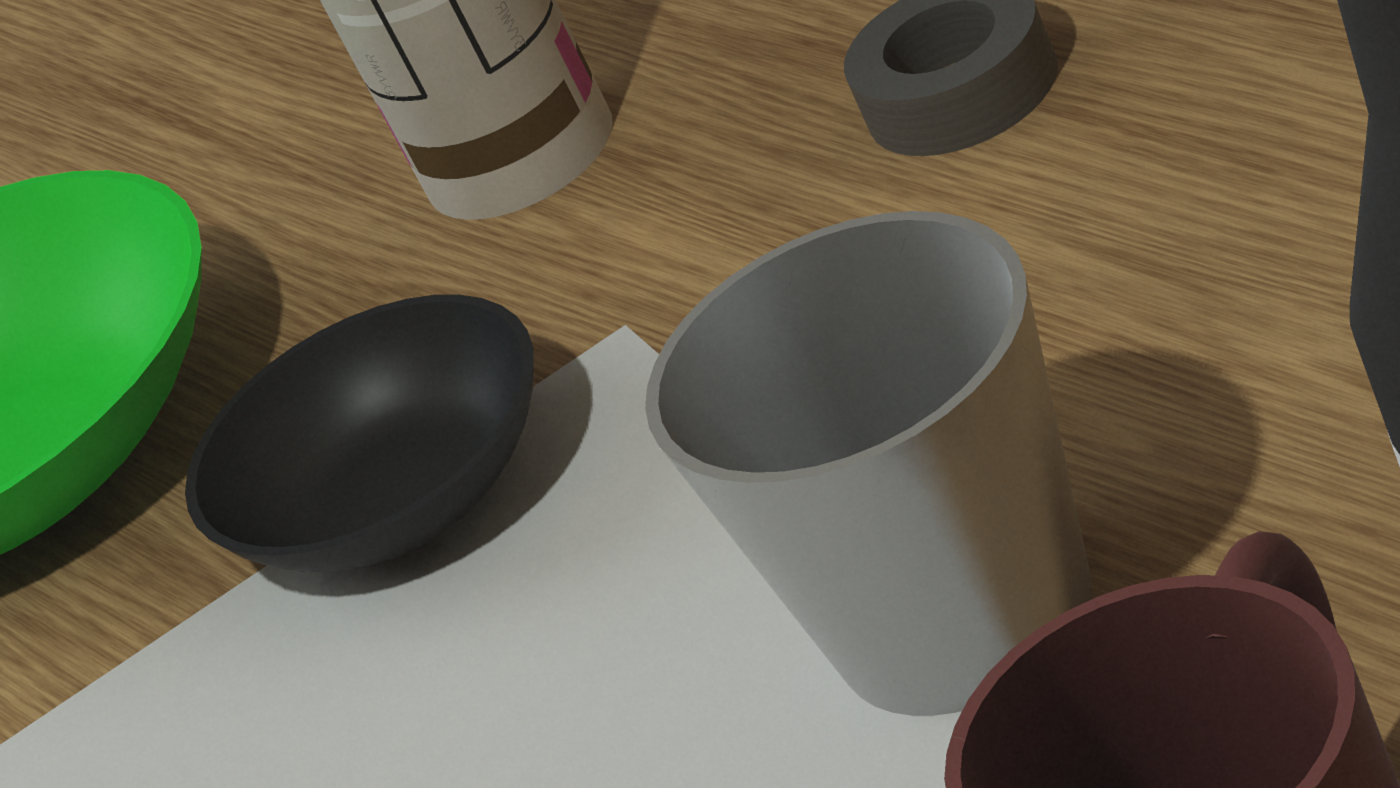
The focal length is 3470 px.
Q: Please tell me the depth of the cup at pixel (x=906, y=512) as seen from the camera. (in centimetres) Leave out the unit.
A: 70.8
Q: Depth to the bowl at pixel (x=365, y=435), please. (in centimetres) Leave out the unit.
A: 91.8
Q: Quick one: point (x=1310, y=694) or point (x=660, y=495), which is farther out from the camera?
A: point (x=660, y=495)
